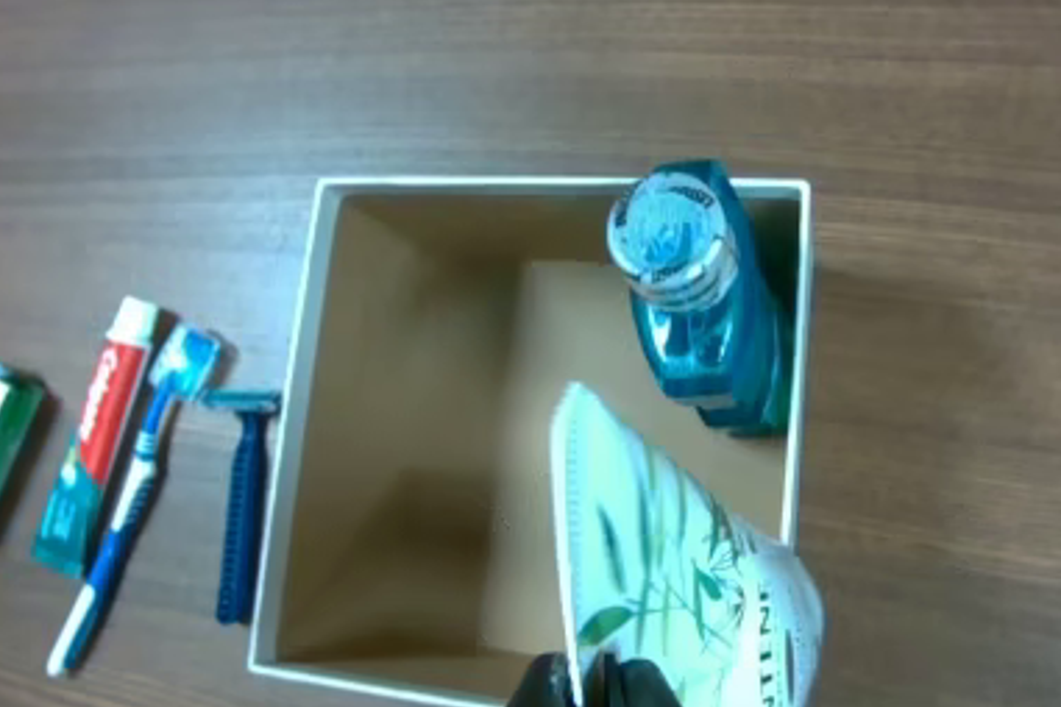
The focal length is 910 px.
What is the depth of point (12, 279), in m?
0.503
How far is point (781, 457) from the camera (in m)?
0.389
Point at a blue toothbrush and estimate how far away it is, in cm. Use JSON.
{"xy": [190, 349], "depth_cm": 45.5}
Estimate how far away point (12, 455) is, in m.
0.473
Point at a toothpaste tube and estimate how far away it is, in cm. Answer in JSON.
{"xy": [79, 491], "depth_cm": 45.3}
